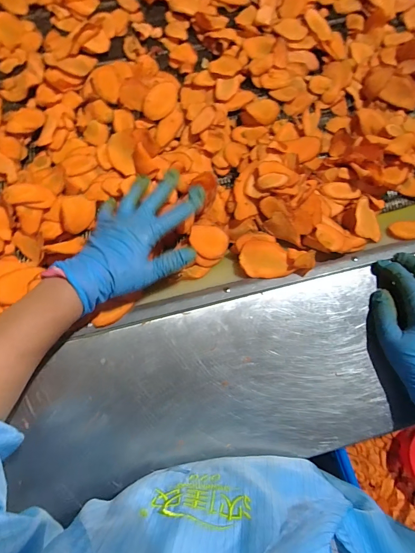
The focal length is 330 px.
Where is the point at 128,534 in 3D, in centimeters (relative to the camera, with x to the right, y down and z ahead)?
(-4.9, 15.8, 20.0)

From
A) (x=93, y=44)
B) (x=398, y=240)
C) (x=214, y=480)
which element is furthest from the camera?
(x=93, y=44)

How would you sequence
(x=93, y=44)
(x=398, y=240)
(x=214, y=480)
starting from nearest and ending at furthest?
1. (x=214, y=480)
2. (x=398, y=240)
3. (x=93, y=44)

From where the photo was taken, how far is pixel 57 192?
45.2 centimetres

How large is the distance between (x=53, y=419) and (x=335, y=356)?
31.4cm

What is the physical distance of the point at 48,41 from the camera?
51.1 cm

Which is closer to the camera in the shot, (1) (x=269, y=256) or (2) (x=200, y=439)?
(2) (x=200, y=439)

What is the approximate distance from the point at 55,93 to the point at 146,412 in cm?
45.8

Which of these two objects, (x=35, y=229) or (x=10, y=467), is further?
(x=35, y=229)

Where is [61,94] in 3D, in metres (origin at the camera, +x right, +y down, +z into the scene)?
(-0.211, -0.263, 0.481)

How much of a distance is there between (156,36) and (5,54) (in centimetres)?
23.2

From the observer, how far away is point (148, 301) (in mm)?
386

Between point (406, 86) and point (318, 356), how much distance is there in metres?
0.430

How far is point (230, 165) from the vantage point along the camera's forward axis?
47.8cm

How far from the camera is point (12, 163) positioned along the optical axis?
45.6 centimetres

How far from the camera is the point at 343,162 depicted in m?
0.456

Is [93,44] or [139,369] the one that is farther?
[93,44]

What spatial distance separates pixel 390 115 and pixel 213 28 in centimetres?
31.0

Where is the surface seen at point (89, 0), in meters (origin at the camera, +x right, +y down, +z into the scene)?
(-0.189, -0.442, 0.536)

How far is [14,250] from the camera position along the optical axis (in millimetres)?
432

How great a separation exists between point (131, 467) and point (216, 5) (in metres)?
0.686

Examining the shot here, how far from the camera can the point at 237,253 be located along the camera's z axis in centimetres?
40.9

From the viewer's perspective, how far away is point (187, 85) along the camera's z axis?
51.0cm
